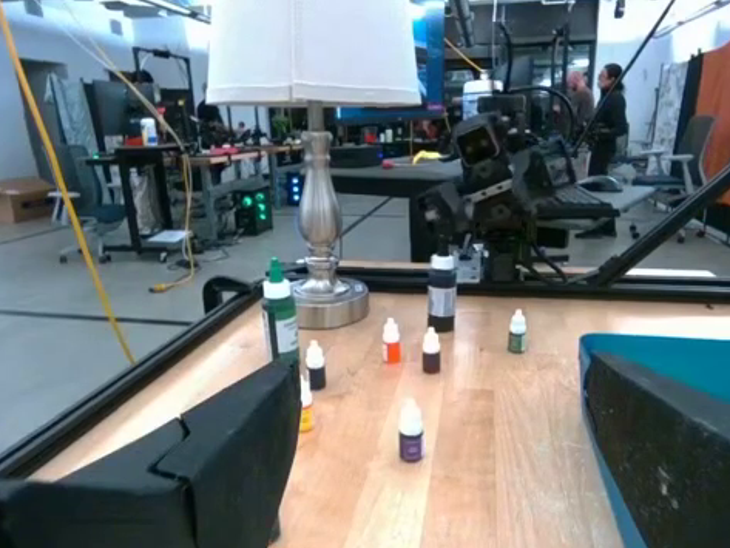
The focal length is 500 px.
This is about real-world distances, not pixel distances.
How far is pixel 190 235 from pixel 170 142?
77.4 centimetres

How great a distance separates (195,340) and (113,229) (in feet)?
14.45

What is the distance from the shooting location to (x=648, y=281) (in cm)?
73.3

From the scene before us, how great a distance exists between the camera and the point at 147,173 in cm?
414.7

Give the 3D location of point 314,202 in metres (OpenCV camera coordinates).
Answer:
(-0.064, -0.091, 0.645)

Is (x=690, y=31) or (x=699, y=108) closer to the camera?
(x=699, y=108)

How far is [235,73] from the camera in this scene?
0.53 meters

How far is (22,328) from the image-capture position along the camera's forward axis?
295.3cm

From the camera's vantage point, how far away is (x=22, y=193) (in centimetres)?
536.8

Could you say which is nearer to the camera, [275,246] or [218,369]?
[218,369]

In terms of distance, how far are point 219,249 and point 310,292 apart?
12.638 feet

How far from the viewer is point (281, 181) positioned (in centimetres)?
559.0

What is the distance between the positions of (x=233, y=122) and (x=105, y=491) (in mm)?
5337

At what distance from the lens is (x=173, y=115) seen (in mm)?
4181

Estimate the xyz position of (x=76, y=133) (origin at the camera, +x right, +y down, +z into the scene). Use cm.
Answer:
(-240.5, -117.4, 429.8)

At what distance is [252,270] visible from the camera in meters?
3.66

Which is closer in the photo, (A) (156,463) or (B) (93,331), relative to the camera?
(A) (156,463)
